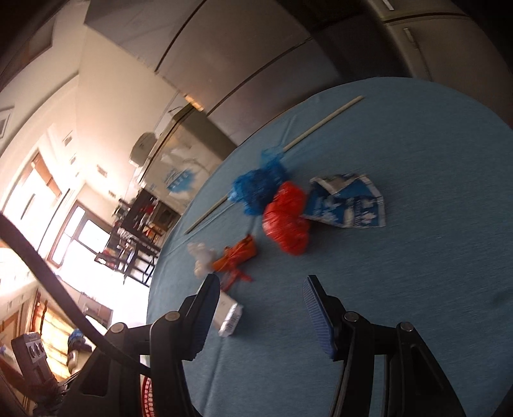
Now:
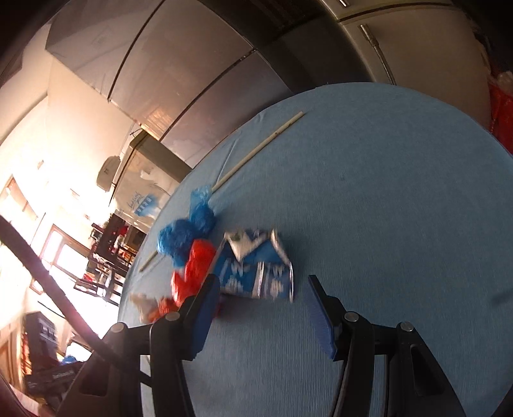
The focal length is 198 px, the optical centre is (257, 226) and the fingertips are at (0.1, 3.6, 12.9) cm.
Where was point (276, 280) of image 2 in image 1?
[368, 211]
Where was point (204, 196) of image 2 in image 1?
[276, 155]
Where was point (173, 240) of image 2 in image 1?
[253, 186]
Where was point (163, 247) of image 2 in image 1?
[241, 192]
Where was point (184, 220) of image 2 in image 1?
[262, 170]
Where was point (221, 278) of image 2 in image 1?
[317, 211]
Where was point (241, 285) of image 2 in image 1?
[335, 216]
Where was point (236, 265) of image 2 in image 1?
[329, 201]
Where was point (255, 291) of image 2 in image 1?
[347, 221]
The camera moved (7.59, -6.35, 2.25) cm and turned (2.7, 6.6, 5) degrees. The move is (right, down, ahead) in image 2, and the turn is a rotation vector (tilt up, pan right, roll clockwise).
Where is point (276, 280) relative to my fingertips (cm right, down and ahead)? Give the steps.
In image 1: (368, 211)
Lens distortion: too large to triangulate
Estimated depth ≈ 16.9 cm
Right of the camera ≈ 1.6 cm
Down from the camera ≈ 4.8 cm
Offset = (right, down, depth) − fingertips = (1.6, 4.8, 16.9) − (0.1, 3.6, 12.9) = (1.5, 1.2, 4.0) cm
Between the fingers? no
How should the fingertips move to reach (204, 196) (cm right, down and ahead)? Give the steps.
In image 1: (276, 155)
Lens distortion: too large to triangulate
Estimated depth ≈ 33.4 cm
Right of the camera ≈ -9.3 cm
Down from the camera ≈ -5.1 cm
Offset = (right, down, depth) − fingertips = (-9.3, -5.1, 33.4) − (0.1, 3.6, 12.9) = (-9.4, -8.7, 20.5) cm
Between the fingers? no
